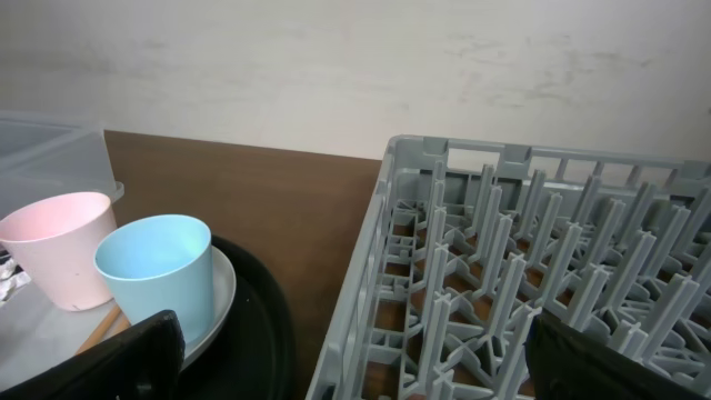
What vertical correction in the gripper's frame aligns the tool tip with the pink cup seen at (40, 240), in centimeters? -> Down by 6.4 centimeters
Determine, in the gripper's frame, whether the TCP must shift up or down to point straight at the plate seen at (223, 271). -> Down
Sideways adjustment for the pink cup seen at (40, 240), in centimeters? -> Left by 22.7 centimeters
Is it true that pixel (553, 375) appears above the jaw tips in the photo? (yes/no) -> No
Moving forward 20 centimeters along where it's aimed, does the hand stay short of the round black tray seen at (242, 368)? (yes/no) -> No
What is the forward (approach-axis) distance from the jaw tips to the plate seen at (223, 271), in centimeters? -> 20.6 centimeters
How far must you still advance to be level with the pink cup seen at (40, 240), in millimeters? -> 149 millimeters
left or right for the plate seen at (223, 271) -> Left
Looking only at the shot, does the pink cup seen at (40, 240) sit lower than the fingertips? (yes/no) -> No
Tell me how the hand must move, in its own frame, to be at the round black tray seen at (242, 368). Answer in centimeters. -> Left by 8.3 centimeters; down by 15.6 centimeters; forward by 12.0 centimeters
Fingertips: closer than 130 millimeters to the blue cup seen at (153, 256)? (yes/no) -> No
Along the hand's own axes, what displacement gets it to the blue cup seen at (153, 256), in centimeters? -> Left by 16.1 centimeters; down by 9.0 centimeters; forward by 17.1 centimeters
